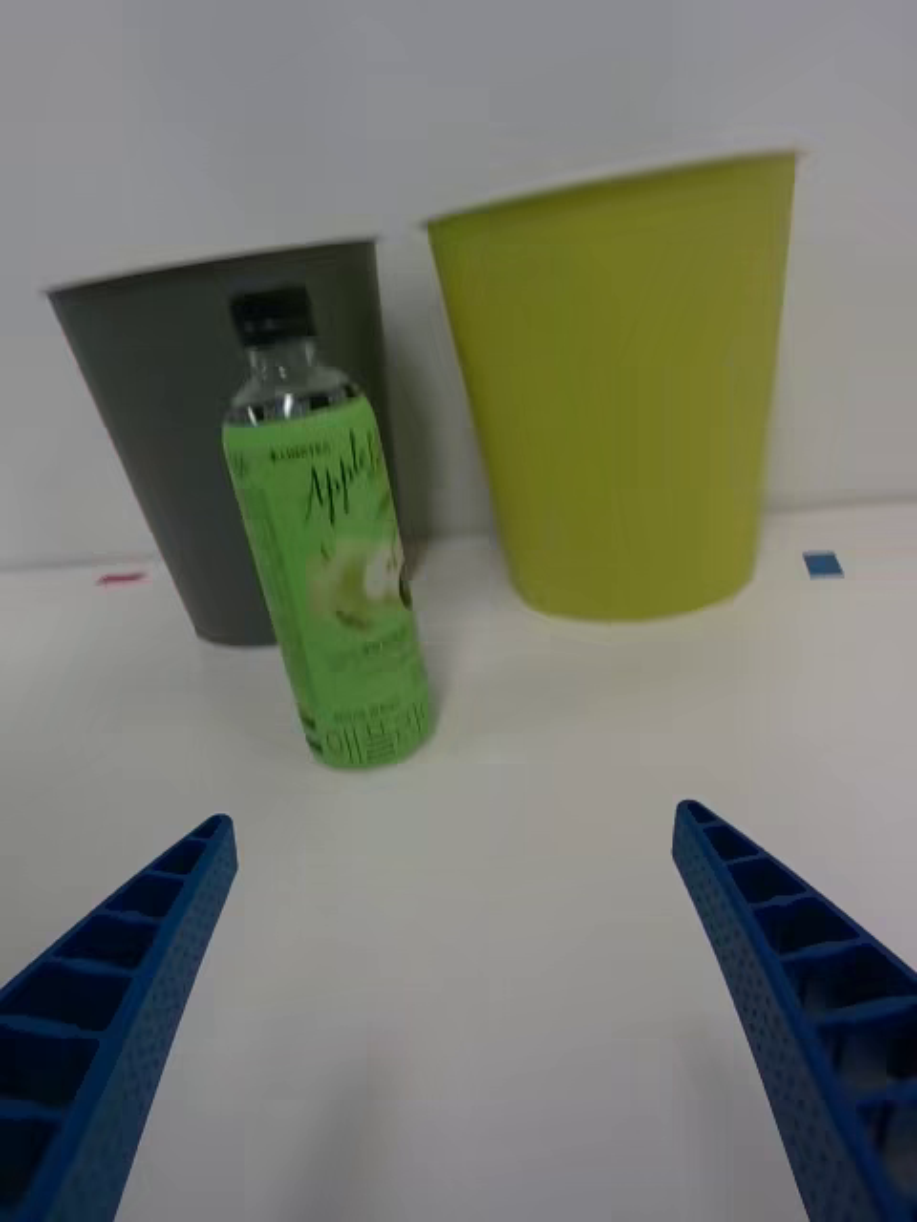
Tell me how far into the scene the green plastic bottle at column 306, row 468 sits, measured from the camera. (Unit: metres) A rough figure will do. 0.28 metres
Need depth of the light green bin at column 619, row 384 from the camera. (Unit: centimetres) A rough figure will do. 37 centimetres
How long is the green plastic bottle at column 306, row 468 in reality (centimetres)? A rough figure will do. 20 centimetres
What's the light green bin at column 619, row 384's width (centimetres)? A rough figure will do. 17 centimetres
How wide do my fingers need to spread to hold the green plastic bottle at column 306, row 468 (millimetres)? 60 millimetres
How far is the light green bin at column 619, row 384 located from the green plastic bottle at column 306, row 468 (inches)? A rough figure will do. 7 inches
